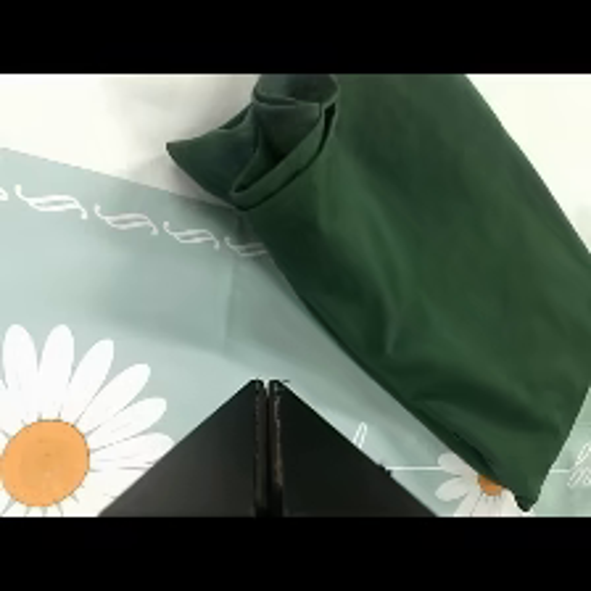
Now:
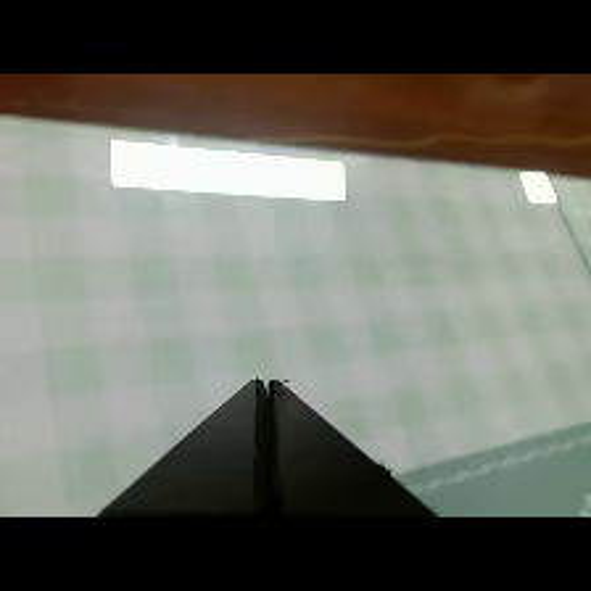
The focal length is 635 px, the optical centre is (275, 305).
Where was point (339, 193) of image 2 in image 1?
out of view
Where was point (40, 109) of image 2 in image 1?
out of view
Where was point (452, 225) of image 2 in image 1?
out of view
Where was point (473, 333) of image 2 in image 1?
out of view
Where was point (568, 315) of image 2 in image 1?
out of view
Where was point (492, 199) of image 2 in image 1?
out of view
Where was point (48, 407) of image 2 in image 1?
out of view
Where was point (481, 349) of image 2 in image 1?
out of view
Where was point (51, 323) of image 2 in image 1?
out of view
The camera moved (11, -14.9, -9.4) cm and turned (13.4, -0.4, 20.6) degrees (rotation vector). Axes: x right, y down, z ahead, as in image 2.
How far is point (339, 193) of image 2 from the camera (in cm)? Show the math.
Same point in image 1: out of view, so can't triangulate
Depth ≈ 68.2 cm
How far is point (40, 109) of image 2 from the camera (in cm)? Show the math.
Same point in image 1: out of view, so can't triangulate
Depth ≈ 54.0 cm
